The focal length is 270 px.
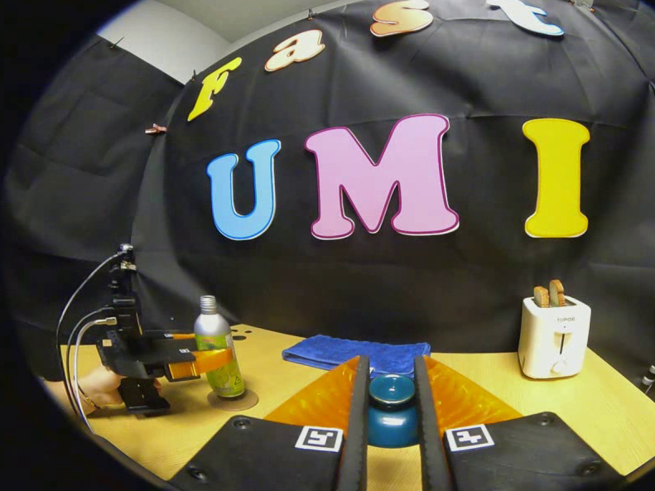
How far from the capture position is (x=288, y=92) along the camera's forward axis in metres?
0.768

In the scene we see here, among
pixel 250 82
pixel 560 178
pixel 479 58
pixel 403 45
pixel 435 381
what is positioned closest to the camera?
pixel 435 381

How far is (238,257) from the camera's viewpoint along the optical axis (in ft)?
2.943

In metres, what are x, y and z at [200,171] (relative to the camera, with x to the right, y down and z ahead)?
(-0.555, -0.339, 0.998)

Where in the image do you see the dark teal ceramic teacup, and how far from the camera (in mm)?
(391, 426), 84 mm

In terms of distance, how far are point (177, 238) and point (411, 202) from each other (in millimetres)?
1049

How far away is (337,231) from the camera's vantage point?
0.700m

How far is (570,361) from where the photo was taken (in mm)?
275

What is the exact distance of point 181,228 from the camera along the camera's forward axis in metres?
1.081

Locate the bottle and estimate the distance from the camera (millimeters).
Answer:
(216, 340), 389 millimeters

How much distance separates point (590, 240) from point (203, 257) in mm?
1257

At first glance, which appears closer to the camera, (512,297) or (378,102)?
(512,297)

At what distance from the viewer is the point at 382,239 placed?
641mm

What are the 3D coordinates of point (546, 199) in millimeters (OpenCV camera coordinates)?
(459, -114, 416)

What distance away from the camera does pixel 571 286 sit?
1.328 ft

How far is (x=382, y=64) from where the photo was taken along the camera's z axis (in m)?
0.601

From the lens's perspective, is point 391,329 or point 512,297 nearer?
point 512,297

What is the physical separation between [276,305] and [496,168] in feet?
2.549

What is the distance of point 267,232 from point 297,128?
1.220 ft
